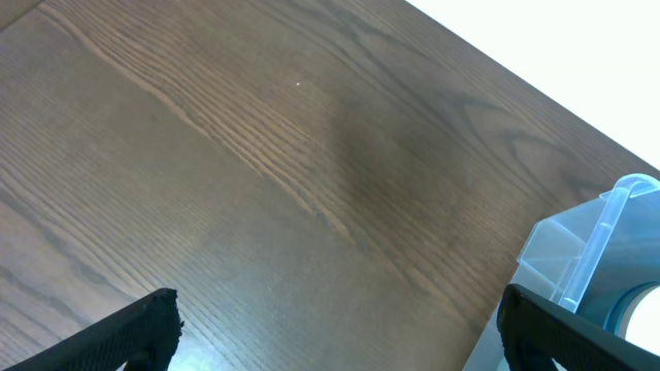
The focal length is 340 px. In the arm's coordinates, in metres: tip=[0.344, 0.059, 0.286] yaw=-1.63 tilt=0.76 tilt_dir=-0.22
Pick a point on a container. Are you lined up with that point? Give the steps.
Container: at (590, 256)
Going straight down, the gripper lands at: (291, 291)
Gap right in the picture ≈ 0.249 m
Gap up in the picture ≈ 0.031 m
Picture right, in the arm's axes = (cos(yaw), sin(yaw)) = (cos(-1.63), sin(-1.63)) = (-0.059, -0.998)
Picture up, in the arm's axes = (-sin(yaw), cos(yaw)) = (0.998, -0.059)
Move = gap right × picture right + gap up × picture up = 0.249 × (-0.059, -0.998) + 0.031 × (0.998, -0.059) = (0.016, -0.250) m
New position = tip + move = (0.344, 0.059) + (0.016, -0.250) = (0.360, -0.191) m
Length of the move = √(0.016² + (-0.250)²) = 0.251 m
Lined up (within 0.02 m)? 0.251 ≥ 0.02, so no
